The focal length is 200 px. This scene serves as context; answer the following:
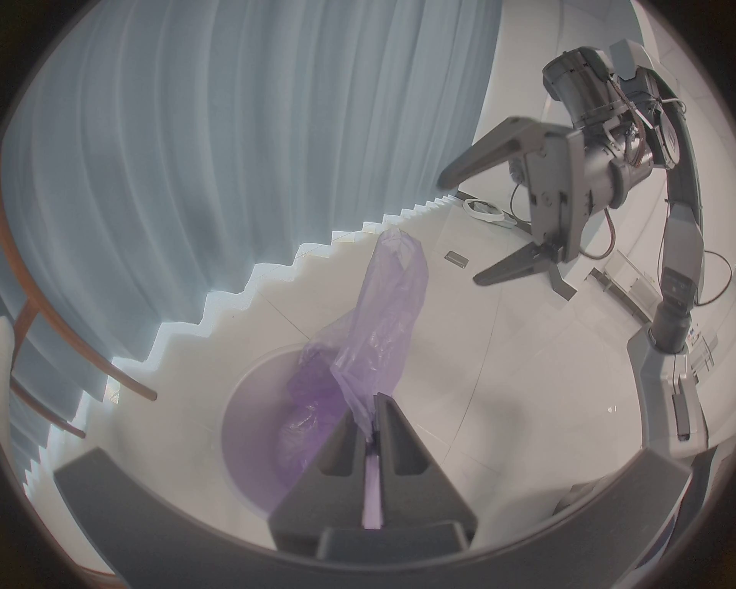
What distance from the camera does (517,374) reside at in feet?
1.734

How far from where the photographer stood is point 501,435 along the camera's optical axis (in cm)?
38.7

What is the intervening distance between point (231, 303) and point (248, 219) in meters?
0.277

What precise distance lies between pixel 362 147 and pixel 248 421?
0.884 m

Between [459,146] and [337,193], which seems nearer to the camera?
[337,193]

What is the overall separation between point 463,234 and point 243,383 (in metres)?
1.390

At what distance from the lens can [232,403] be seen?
0.639 ft

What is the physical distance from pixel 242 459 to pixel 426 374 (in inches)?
17.68

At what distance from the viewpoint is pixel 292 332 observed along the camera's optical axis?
1.773 feet

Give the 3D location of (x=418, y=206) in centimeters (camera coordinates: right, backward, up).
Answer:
(39.1, -144.0, 68.6)

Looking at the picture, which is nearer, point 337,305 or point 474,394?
point 474,394

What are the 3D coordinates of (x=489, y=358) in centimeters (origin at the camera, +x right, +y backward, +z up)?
(39.0, -56.1, -20.3)

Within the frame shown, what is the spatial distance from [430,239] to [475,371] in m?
0.773

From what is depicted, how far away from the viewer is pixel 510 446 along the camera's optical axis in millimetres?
364

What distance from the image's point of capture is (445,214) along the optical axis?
144.3cm

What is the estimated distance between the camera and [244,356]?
1.520 feet

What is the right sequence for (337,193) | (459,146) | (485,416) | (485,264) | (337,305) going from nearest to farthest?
1. (485,416)
2. (337,305)
3. (337,193)
4. (485,264)
5. (459,146)

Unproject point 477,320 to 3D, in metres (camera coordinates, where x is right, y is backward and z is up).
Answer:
(0.407, -0.675, -0.094)

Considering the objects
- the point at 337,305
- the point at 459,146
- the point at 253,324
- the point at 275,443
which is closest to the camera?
the point at 275,443

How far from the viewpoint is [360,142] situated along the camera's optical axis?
648 mm

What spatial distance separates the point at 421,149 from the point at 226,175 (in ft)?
3.377

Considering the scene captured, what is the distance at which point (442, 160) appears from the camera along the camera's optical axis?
1194 mm

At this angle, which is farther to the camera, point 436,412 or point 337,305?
point 337,305
